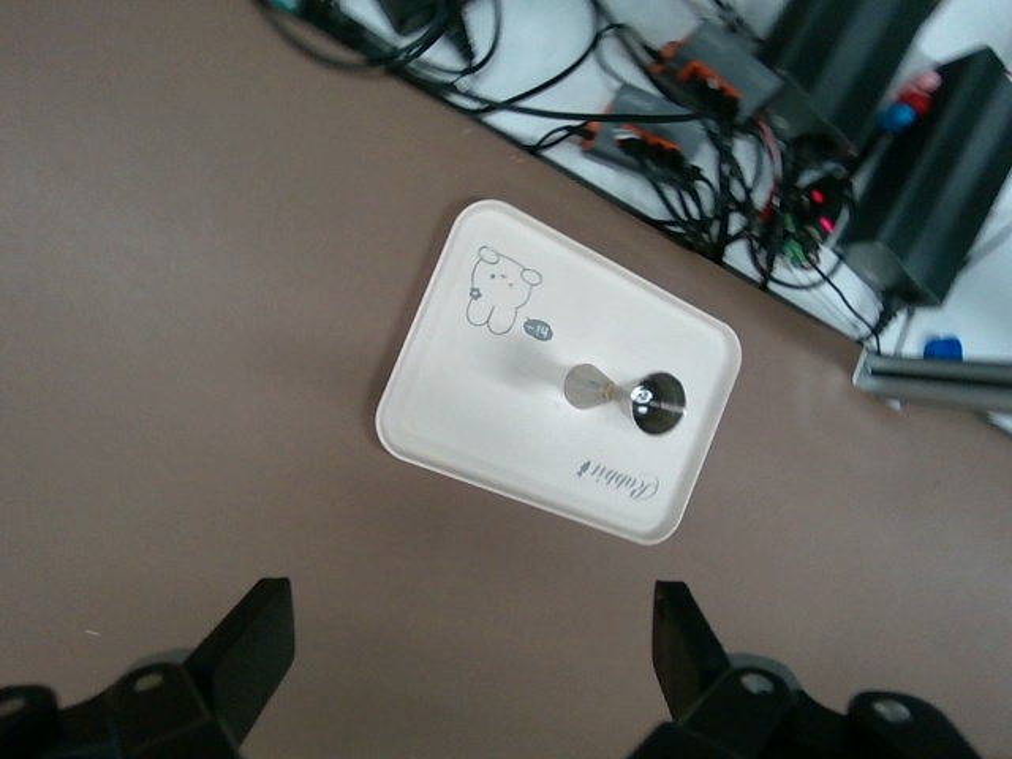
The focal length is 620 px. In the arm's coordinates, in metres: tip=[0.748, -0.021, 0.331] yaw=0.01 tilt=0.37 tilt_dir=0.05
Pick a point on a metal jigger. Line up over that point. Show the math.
Metal jigger: pixel (655, 402)
Going straight down, the gripper lands at: (344, 440)
Error right in the picture ≈ 0.202 m
Error up in the picture ≈ 0.029 m
Picture right, in the arm's axes = (cos(yaw), sin(yaw)) = (cos(0.01), sin(0.01)) = (1.000, 0.010)
Picture up, in the arm's axes = (-sin(yaw), cos(yaw)) = (-0.010, 1.000)
Move = error right × picture right + error up × picture up = 0.202 × (1.000, 0.010) + 0.029 × (-0.010, 1.000) = (0.202, 0.031) m
Target = tip + move = (0.748, -0.021) + (0.202, 0.031) = (0.950, 0.010) m
Distance to move = √(0.202² + 0.031²) = 0.204 m
Lined up before the move (within 0.02 m)? 0.204 ≥ 0.02, so no
